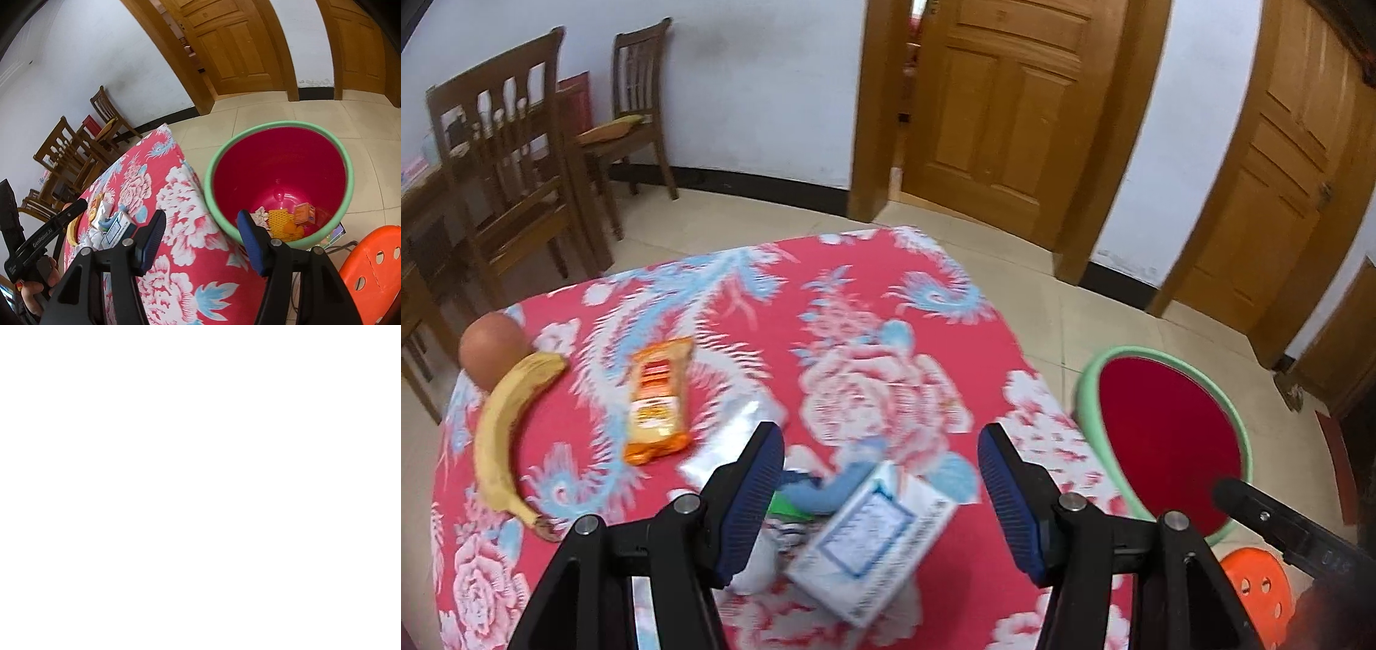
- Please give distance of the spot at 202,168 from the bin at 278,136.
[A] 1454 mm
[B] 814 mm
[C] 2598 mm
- B
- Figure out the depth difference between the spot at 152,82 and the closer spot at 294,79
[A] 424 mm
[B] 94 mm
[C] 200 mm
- A
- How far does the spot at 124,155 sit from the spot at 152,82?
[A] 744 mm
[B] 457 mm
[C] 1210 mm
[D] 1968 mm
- C
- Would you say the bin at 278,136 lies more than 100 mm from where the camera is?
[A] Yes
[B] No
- A
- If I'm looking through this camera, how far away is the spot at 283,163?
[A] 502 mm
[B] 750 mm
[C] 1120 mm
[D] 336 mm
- D
